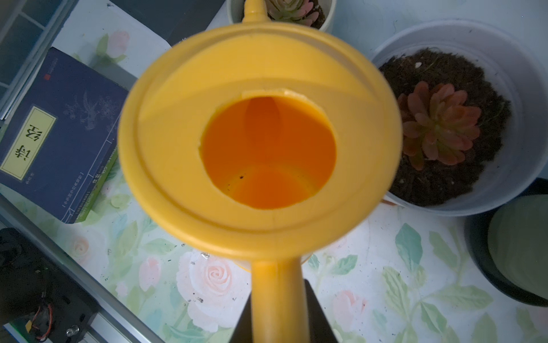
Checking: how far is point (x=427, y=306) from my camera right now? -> 0.232 m
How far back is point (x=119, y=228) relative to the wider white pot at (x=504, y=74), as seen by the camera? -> 0.139 m
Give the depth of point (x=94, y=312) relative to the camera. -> 0.272 m
